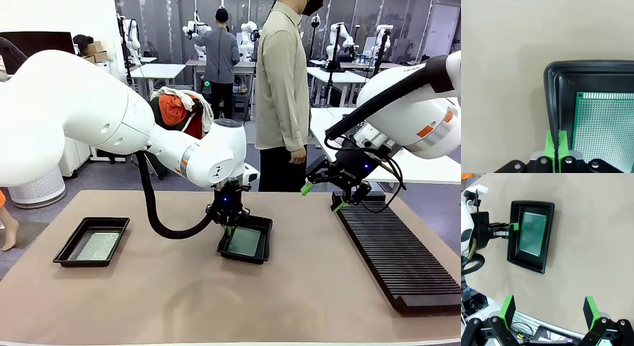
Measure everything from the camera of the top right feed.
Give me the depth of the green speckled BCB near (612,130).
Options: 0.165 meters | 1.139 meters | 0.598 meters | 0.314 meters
0.165 meters
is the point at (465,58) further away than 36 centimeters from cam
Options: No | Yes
No
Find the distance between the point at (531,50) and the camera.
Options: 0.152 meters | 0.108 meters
0.152 meters
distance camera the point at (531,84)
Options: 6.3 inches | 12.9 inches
6.3 inches
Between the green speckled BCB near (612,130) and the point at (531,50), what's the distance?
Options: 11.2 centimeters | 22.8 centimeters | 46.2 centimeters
11.2 centimeters
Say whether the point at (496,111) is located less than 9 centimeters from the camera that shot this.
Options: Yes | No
No
